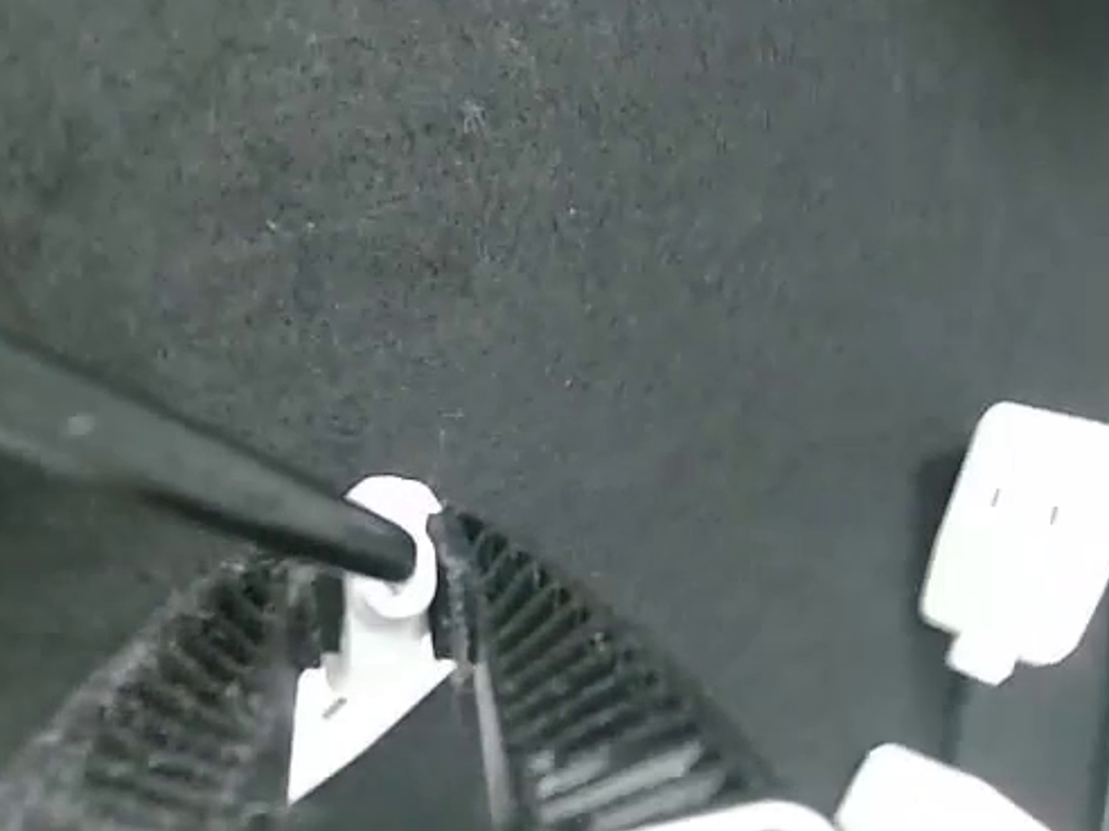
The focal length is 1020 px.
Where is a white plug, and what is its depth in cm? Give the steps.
Position in the image: (1047, 494)
Endpoints: (978, 680), (1074, 417)
Size in the image = √((1074 − 978)² + (680 − 417)²) = 280 px
Actual size ≈ 5.9 cm
Distance = focal length × actual size / size in the image = 1020 × 5.9 / 280 = 21.5 cm
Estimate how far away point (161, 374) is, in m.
0.165
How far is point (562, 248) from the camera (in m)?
0.197
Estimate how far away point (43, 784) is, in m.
0.083
